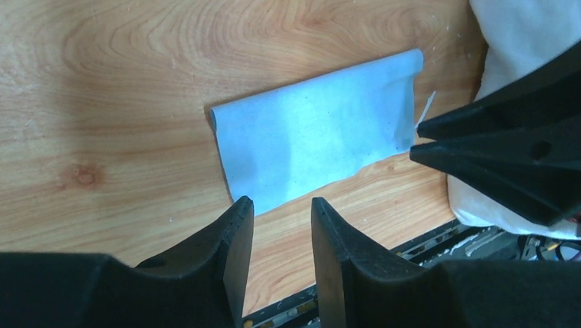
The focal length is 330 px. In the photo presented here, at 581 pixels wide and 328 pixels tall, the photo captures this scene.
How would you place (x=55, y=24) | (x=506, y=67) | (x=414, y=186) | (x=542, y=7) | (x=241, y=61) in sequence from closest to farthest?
(x=55, y=24) < (x=241, y=61) < (x=542, y=7) < (x=506, y=67) < (x=414, y=186)

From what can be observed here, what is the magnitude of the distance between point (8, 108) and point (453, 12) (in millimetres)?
243

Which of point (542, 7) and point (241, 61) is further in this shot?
point (542, 7)

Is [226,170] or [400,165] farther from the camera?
[400,165]

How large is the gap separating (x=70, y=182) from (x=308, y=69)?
121 mm

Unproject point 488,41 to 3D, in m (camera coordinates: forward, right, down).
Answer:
(0.212, 0.126, -0.078)

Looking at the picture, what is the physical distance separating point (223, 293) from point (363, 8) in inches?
6.37

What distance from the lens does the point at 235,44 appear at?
0.148 m

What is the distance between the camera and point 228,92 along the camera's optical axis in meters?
0.154

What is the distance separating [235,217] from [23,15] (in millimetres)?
98

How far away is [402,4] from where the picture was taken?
0.191m

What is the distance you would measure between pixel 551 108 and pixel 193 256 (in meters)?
0.172

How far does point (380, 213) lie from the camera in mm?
247

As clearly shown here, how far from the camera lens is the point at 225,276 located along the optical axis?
0.076 meters

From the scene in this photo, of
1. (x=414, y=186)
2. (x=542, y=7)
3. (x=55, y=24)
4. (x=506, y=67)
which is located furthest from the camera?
(x=414, y=186)

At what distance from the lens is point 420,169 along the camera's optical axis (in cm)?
25.5

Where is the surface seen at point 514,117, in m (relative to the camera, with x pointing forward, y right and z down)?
(0.171, 0.115, -0.024)

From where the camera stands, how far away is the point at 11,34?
0.107 meters

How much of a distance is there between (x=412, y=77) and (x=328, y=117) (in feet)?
0.220

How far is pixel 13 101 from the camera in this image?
4.47 inches

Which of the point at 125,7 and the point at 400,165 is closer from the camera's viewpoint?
the point at 125,7

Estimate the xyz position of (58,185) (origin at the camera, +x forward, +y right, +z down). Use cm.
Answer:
(13.0, -9.3, 0.9)

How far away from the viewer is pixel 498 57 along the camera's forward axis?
219mm
